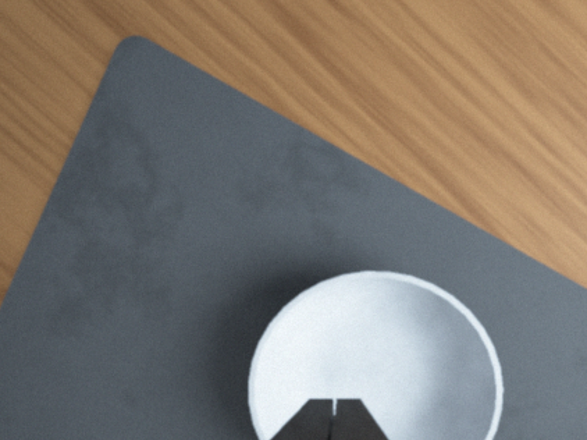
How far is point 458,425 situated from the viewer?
0.839 feet

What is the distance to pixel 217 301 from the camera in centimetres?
28.6

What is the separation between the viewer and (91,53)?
0.942 ft

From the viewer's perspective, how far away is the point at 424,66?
0.868 ft

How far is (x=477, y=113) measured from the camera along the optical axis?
262 mm

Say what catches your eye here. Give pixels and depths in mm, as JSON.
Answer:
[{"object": "bowl", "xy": [387, 365], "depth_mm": 272}]

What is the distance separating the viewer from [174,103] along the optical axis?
0.28 meters

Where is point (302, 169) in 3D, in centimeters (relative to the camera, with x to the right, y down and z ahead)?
(0.6, -2.8, 27.5)

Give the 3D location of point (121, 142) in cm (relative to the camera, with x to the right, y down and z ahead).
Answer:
(-9.6, -4.2, 28.7)

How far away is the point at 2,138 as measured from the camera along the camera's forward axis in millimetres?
297

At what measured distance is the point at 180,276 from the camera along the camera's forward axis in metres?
0.29
